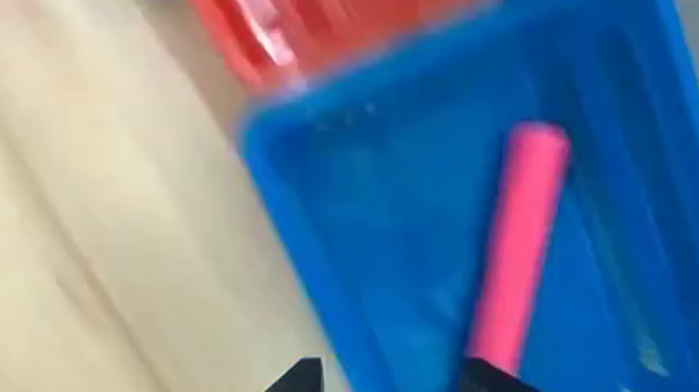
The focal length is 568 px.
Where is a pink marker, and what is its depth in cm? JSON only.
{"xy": [509, 277], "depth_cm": 18.9}
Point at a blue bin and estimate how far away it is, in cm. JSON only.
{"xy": [353, 190], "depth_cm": 19.3}
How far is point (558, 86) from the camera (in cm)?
18.4
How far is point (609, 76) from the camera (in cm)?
16.1
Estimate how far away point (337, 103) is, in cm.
13.7
